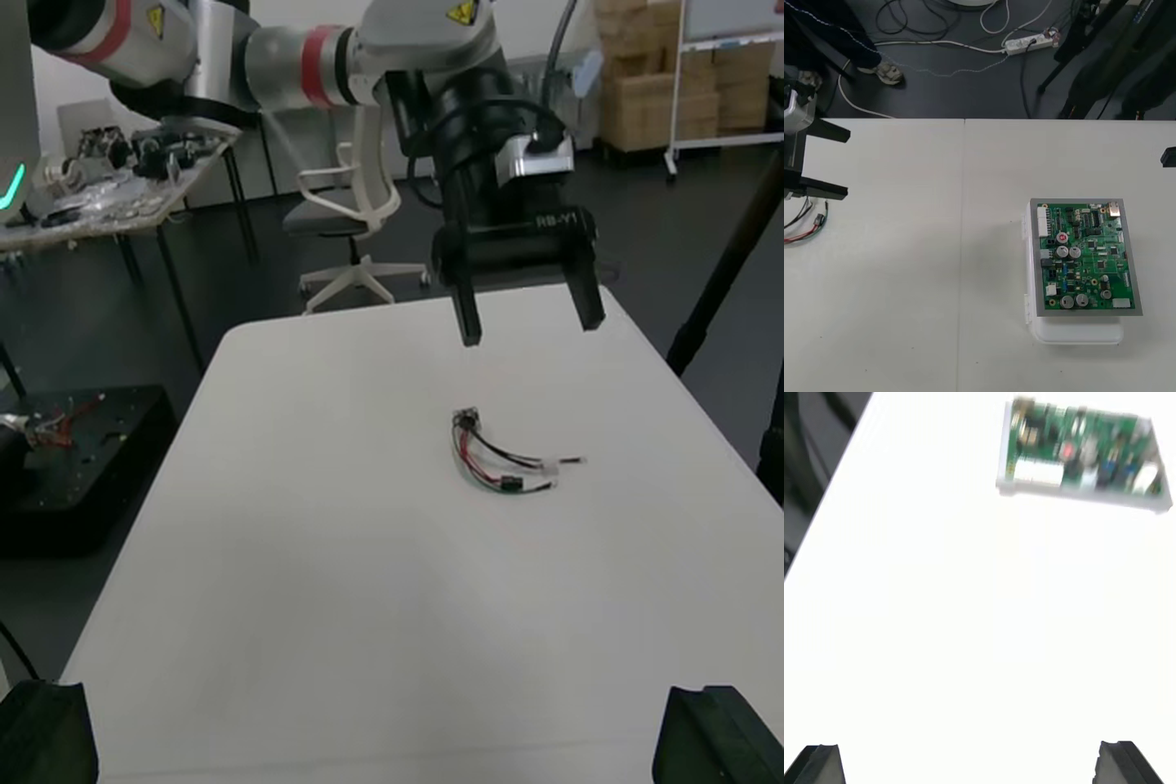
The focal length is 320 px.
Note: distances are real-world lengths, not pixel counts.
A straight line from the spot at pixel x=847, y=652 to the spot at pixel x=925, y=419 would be 47.9 centimeters long.
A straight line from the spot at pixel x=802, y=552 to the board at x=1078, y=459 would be 39.3 centimeters long.
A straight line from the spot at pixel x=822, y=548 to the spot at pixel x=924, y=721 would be 29.2 centimeters long.
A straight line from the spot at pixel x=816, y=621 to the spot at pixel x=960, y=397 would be 54.4 centimeters long.
